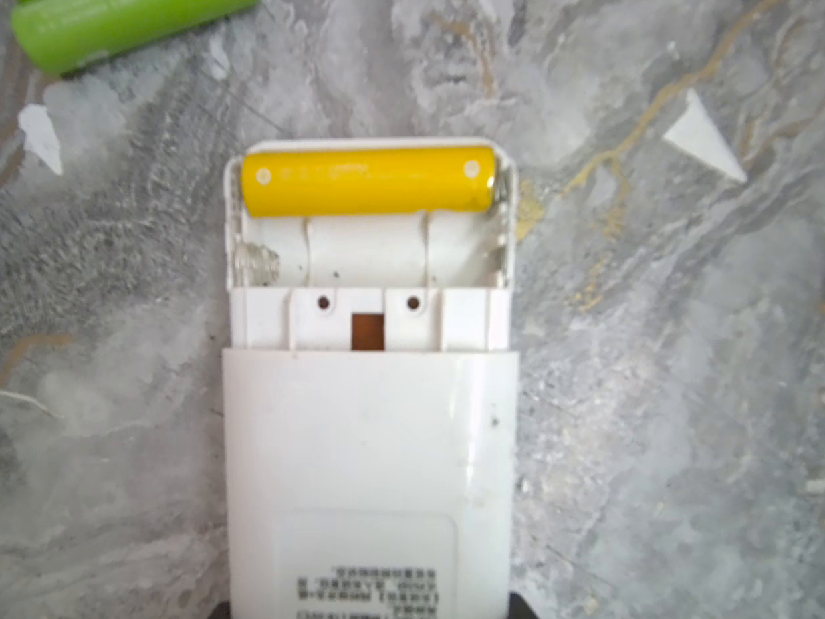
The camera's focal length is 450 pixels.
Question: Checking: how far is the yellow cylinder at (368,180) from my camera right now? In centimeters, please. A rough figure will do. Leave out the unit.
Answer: 8

